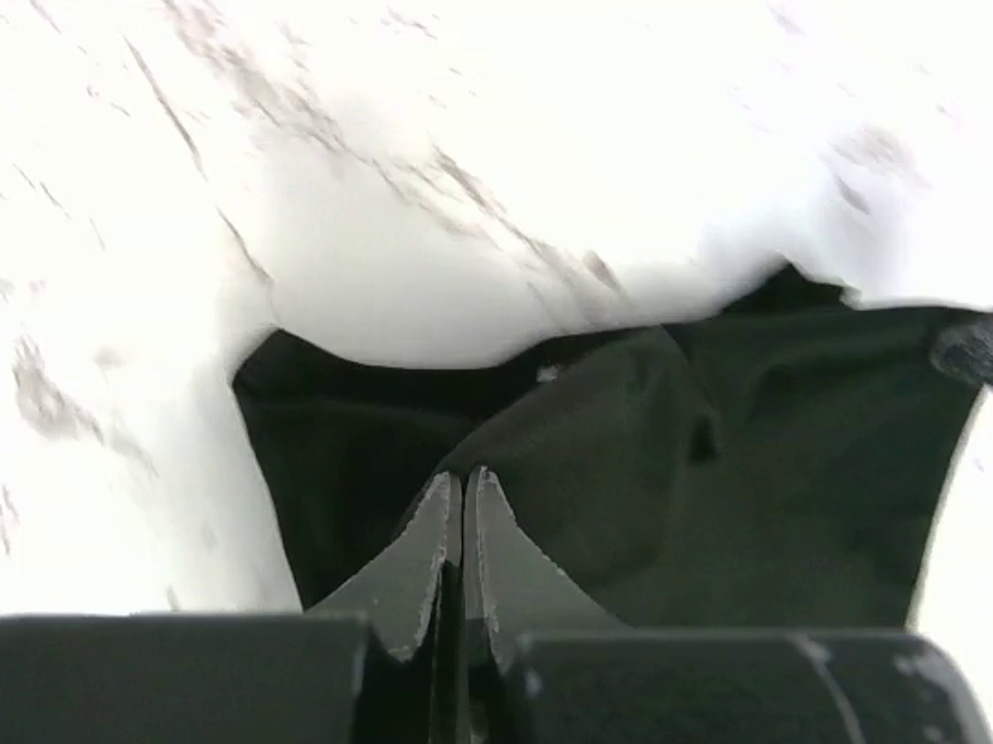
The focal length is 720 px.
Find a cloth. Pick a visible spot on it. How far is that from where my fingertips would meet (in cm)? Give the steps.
Where the fingertips would meet: at (464, 491), depth ≈ 14.9 cm
Cloth: at (738, 467), depth ≈ 25.7 cm
Ahead = object depth - fingertip depth = 25.7 - 14.9 = 10.8 cm
Right of the fingertips ≈ 9.7 cm
Down from the fingertips ≈ 0.5 cm
Distance = sqrt(ahead^2 + right^2 + down^2) = sqrt(10.8^2 + 9.7^2 + 0.5^2) = 14.5 cm
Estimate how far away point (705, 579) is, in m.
0.27
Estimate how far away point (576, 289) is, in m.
0.26
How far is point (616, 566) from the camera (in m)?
0.25
